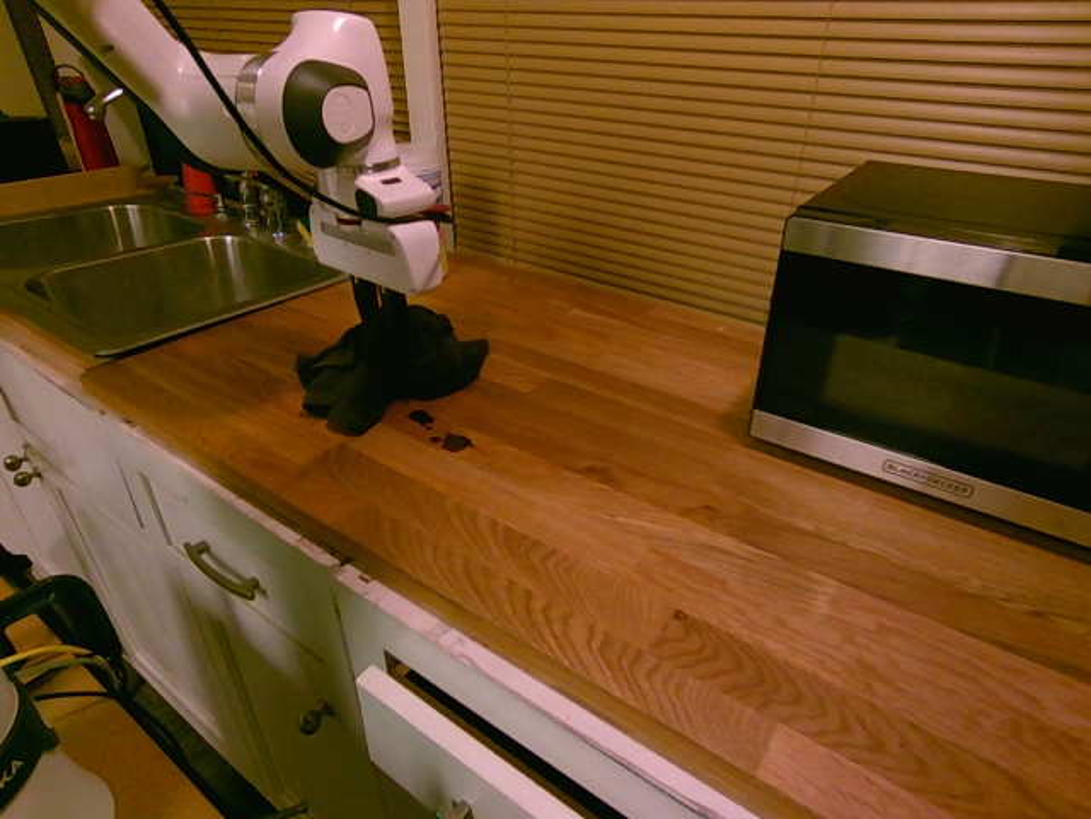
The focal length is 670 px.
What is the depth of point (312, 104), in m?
0.541
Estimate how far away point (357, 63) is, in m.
0.602
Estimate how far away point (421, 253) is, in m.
0.656
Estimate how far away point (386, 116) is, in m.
0.647
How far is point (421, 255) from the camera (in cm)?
65.6
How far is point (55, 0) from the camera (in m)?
0.444
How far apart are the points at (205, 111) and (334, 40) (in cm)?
12.6
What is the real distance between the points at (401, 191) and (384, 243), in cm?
5.9
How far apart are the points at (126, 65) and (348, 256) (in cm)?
26.0
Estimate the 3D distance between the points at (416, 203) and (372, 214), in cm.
4.3
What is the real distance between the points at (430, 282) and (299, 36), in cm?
23.3
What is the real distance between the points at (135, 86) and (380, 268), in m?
0.250
